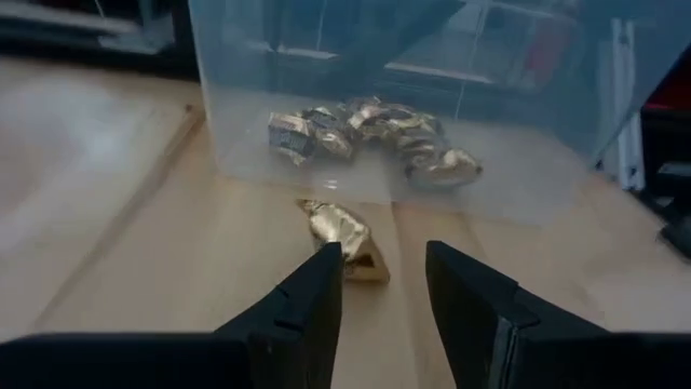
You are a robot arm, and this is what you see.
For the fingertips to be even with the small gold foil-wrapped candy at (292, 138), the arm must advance 4 inches.
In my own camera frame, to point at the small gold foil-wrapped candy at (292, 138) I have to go up.
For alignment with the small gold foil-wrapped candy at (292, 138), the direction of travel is left.
